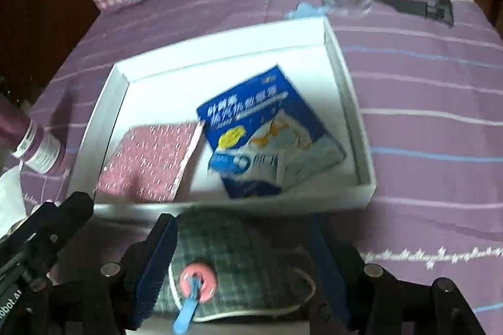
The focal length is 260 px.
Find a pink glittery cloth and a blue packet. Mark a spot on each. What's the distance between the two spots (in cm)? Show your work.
Pink glittery cloth: at (147, 166), depth ≈ 21.7 cm
Blue packet: at (266, 137), depth ≈ 22.5 cm
Offset in the image plane ≈ 10.5 cm
Depth offset = 22.5 - 21.7 = 0.8 cm
Total distance = √(offset in the image plane² + depth offset²) = √(10.5² + 0.8²) = 10.5 cm
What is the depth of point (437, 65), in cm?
22.0
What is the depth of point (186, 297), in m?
0.14
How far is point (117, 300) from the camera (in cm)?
6.6
